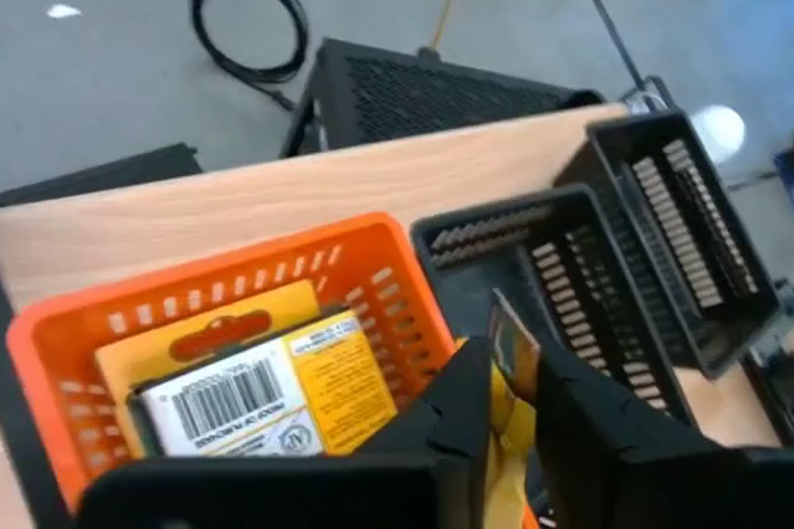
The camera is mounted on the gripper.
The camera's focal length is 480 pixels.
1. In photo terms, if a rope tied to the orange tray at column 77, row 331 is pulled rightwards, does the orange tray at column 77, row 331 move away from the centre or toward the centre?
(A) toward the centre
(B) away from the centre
(A)
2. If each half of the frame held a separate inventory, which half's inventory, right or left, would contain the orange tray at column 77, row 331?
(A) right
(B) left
(B)
